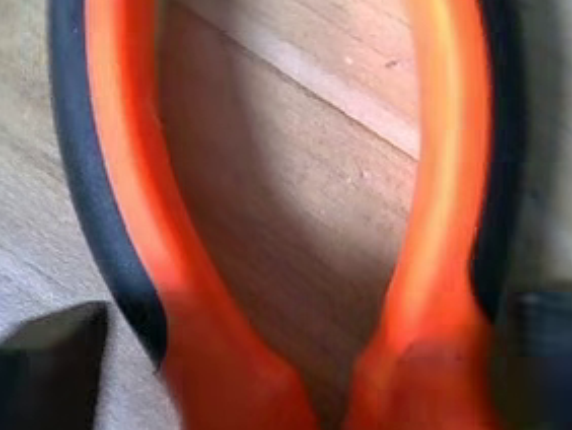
(1) How much farther into the scene does point column 224, row 199 lie than point column 420, row 339?
Solution: about 2.2 centimetres
(2) What depth would a depth sensor at the camera report for point column 272, row 262?
Solution: about 11.8 centimetres
(3) Q: distance between point column 224, row 199 and the pliers at column 426, row 270?
Solution: about 3.5 centimetres
